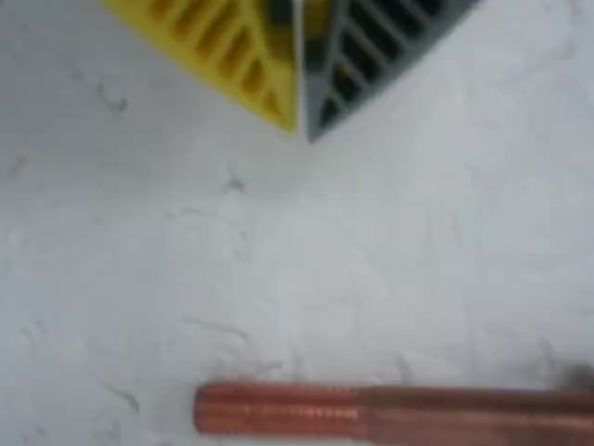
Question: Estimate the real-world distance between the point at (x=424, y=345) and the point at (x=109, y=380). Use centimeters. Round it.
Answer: ~11 cm

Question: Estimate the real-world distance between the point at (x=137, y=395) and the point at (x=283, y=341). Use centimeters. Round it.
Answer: ~5 cm

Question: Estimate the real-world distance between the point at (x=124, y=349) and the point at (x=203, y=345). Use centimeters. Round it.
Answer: ~3 cm

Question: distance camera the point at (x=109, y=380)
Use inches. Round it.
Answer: ~6 in

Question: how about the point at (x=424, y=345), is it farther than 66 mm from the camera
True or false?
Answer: true

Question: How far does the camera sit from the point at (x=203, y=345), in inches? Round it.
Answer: ~6 in

